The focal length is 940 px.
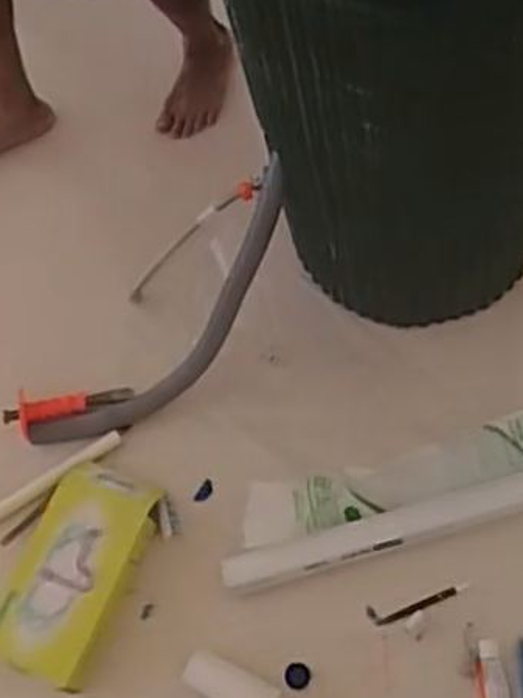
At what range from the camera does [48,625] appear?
1299 millimetres

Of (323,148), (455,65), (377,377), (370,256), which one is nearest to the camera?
(455,65)

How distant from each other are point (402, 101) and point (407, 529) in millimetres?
611

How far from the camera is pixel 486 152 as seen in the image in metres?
1.05

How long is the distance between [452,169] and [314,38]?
282 mm

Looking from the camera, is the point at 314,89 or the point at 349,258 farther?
the point at 349,258

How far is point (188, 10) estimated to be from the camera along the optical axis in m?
1.46

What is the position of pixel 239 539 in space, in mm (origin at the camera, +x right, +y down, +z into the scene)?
(-27, 250, 1313)

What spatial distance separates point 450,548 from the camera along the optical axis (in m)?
1.28

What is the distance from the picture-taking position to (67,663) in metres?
1.30

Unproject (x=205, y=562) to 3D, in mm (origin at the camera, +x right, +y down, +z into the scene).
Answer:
(-72, 281, 1319)

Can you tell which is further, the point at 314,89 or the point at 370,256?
the point at 370,256

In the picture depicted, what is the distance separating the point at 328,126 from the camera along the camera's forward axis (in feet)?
3.32

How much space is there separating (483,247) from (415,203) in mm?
180

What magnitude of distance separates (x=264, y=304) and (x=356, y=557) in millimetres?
397

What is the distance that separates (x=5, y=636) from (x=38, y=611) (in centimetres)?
5.1

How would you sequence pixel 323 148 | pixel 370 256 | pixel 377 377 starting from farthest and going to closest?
pixel 377 377
pixel 370 256
pixel 323 148

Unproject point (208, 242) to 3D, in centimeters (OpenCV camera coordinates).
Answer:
(-8.7, -17.7, 156.2)

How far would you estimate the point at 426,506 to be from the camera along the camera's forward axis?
1292 mm

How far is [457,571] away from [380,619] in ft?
0.38

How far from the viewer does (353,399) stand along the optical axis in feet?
4.57

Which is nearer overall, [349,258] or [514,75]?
[514,75]

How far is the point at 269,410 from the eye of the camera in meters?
1.38
